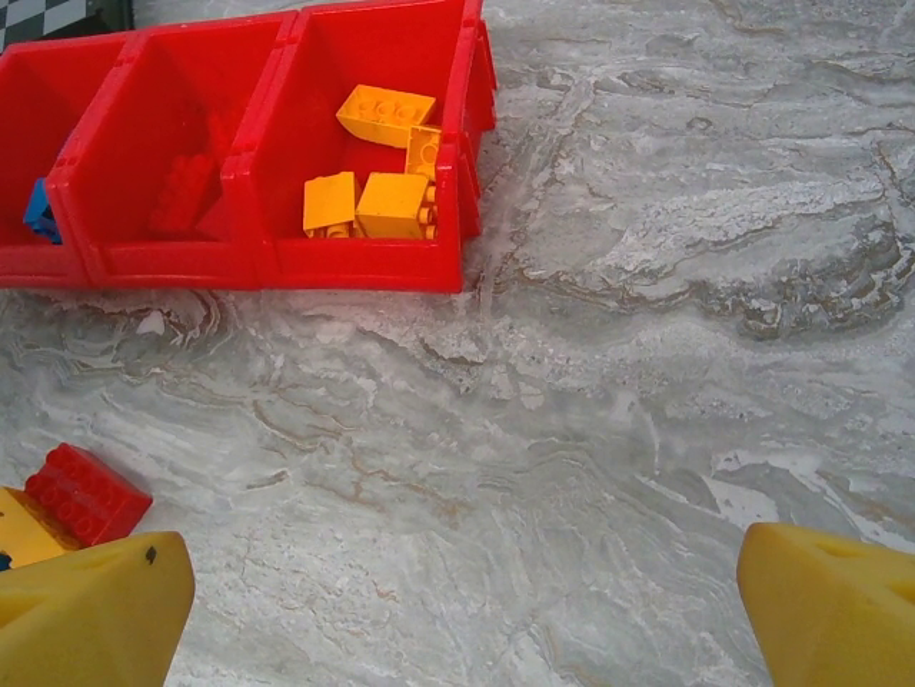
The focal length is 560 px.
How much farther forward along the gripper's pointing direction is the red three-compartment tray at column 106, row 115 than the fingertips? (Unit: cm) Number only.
30.6

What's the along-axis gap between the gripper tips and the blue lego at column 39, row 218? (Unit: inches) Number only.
12.4

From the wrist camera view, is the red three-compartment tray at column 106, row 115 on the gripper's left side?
yes

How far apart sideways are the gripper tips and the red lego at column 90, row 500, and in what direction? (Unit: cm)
19.7 to the left

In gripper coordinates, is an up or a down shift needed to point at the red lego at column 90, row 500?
down

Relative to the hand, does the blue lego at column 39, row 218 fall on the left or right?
left

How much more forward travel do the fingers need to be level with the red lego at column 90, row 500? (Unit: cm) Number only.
16.3

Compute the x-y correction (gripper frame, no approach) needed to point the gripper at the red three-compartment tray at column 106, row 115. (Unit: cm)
22.1 to the left, then 5.4 up

